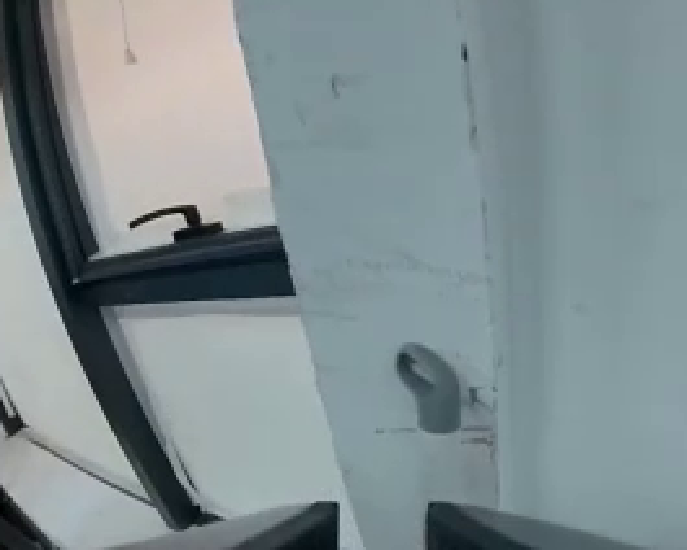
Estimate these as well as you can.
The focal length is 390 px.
the small wall hook at (x=426, y=385) distance from viewpoint ... 7.8 in
camera range to the point at (x=457, y=426) ... 7.8 in
the point at (x=55, y=343)-the point at (x=356, y=310) closer to camera ... The point at (x=356, y=310)
line length the point at (x=644, y=361) to the small wall hook at (x=426, y=385) ... 5.0 in
measured depth of the point at (x=156, y=234) ... 30.9 in
more distant: the point at (x=219, y=426) or the point at (x=644, y=361) ... The point at (x=219, y=426)
range to the point at (x=299, y=149) ... 7.3 in
real distance the point at (x=457, y=426) to the point at (x=299, y=149) ... 6.5 in
